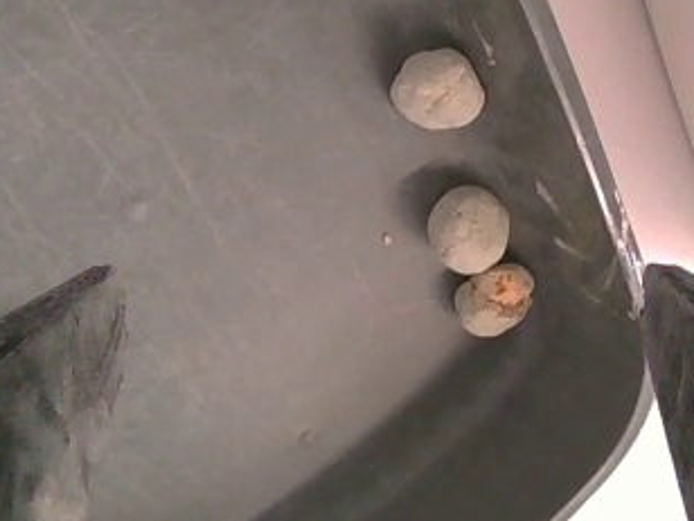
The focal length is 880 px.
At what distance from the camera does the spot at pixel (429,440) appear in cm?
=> About 36.4 cm.
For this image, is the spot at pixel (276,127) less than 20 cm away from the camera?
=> No.
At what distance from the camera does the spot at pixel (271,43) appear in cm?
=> About 27.8 cm.
